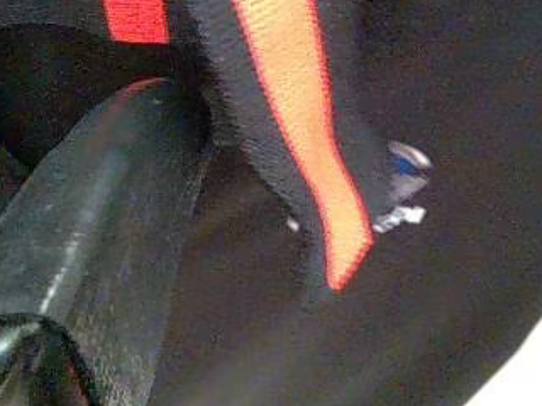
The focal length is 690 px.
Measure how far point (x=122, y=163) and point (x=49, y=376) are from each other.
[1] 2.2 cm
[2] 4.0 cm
[1]
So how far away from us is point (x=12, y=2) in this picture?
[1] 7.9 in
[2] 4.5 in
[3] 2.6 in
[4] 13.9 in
[2]
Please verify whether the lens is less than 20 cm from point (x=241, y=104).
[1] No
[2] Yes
[2]
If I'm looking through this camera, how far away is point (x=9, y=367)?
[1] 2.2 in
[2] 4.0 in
[1]
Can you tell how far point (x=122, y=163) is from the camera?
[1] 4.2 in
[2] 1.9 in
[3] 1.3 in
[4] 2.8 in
[4]
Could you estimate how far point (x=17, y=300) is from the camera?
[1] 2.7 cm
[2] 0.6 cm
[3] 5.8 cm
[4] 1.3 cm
[3]
